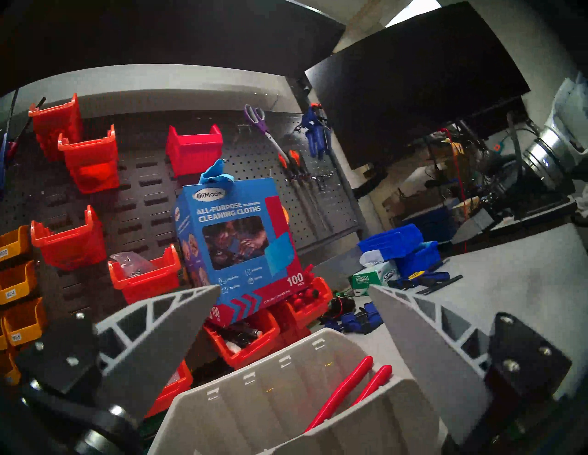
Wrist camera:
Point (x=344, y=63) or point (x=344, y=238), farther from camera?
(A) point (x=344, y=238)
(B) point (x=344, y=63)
A
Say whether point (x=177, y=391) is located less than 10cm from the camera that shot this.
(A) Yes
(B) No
B
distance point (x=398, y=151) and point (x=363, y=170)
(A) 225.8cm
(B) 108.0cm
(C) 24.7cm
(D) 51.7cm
D
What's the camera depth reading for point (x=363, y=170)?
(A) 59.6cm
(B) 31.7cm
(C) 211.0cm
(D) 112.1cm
D
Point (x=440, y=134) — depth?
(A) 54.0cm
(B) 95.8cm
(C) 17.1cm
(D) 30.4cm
B
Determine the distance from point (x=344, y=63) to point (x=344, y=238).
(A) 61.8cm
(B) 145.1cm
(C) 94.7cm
A
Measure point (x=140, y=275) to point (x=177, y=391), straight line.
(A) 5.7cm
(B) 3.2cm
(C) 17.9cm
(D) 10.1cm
C
